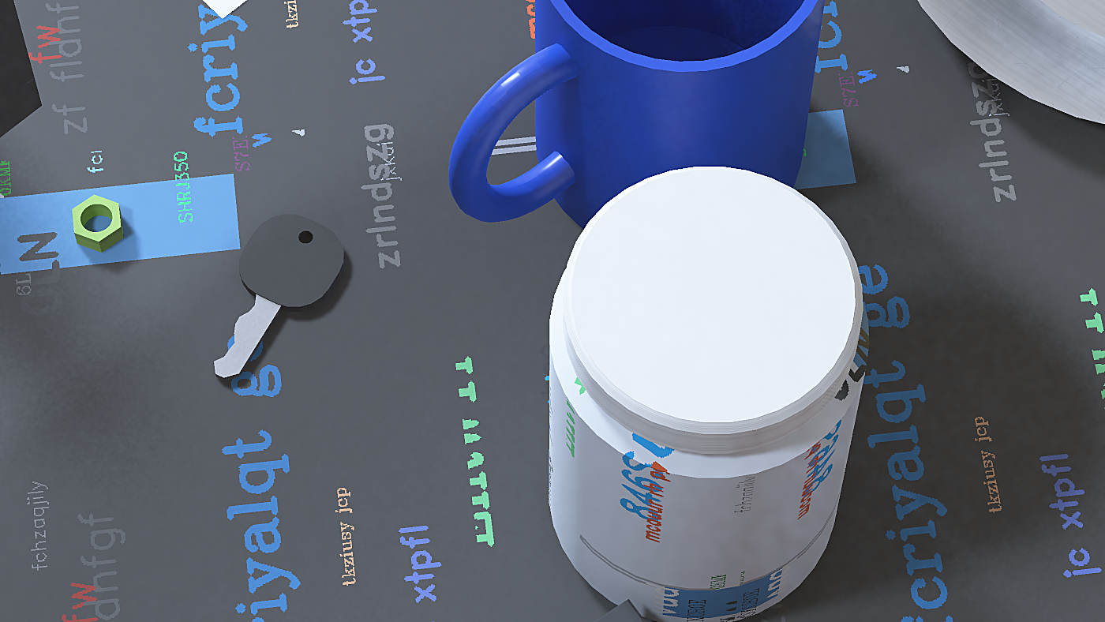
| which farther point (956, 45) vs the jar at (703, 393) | point (956, 45) |
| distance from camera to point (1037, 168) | 0.914 meters |
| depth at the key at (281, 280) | 0.894 meters |
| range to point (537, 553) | 0.861 meters |
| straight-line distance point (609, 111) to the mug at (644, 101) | 0.015 meters |
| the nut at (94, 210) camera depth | 0.903 meters |
